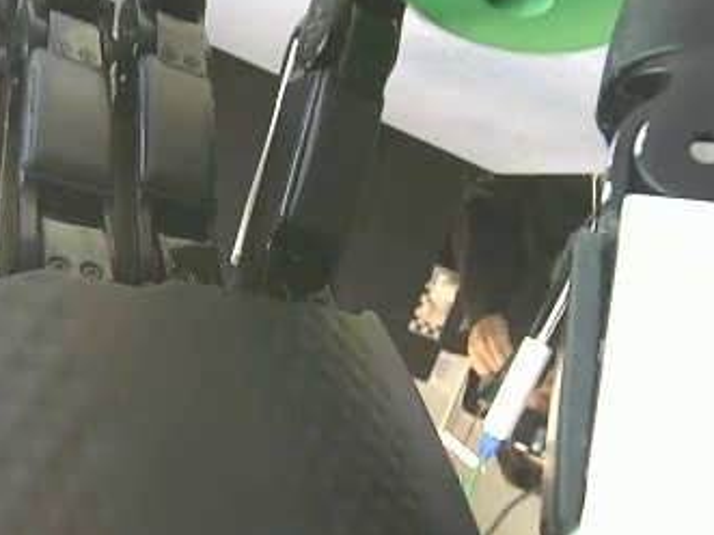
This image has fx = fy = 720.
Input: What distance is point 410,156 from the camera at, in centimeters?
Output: 103.6 cm
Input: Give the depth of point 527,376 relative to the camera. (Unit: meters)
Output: 0.647 m
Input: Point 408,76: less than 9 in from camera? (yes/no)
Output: no
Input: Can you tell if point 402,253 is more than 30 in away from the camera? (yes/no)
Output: yes
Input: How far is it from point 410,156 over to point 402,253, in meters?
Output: 0.152 m
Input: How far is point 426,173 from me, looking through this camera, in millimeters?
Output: 1062 mm
